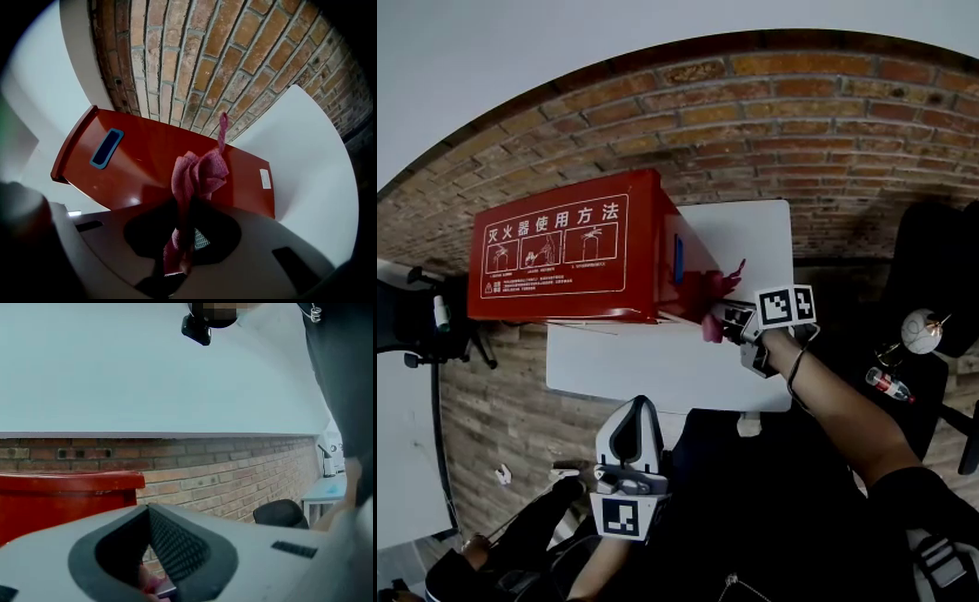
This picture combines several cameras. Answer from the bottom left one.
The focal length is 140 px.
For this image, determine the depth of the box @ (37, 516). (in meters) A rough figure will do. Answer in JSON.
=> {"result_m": 0.11}
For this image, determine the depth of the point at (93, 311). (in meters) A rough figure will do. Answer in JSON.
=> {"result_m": 0.42}
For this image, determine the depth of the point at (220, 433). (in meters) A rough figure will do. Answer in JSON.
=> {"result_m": 0.69}
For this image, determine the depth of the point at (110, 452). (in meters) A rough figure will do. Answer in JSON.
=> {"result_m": 0.53}
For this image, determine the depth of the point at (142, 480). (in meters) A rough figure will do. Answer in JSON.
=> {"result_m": 0.20}
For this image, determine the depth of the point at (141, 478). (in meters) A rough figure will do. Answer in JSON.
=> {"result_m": 0.19}
